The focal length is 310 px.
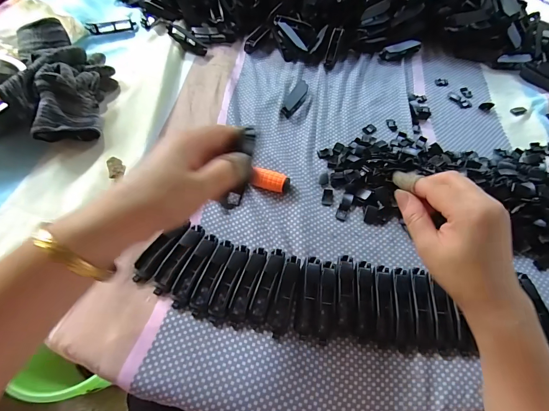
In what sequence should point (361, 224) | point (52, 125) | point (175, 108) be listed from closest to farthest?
point (361, 224) → point (52, 125) → point (175, 108)

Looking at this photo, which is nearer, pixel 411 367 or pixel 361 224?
pixel 411 367

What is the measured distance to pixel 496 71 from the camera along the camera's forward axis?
1.700 feet

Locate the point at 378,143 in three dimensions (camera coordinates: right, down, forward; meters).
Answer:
(0.139, -0.083, 0.409)

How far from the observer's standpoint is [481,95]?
48.2 cm

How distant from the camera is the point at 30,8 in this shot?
53.6cm

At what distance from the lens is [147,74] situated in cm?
48.5

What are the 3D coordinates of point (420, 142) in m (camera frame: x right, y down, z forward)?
(0.203, -0.087, 0.420)

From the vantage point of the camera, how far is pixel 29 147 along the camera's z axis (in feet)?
1.31

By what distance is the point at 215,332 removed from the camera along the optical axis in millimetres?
289

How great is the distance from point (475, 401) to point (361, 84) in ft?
1.41

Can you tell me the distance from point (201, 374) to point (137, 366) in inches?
2.15

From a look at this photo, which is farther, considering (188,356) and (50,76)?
(50,76)

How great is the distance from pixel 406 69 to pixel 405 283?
1.267 feet

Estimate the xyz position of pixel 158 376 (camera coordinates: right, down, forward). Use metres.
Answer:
(-0.096, 0.144, 0.270)

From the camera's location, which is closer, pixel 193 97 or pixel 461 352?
pixel 461 352

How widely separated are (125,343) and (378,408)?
0.23 m

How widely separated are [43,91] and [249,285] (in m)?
0.34

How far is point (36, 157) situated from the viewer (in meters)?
0.40

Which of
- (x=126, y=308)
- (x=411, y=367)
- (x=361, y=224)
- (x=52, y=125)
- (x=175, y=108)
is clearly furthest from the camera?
(x=175, y=108)

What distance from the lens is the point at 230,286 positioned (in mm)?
297

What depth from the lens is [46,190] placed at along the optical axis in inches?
14.77

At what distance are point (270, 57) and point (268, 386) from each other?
48.5 cm
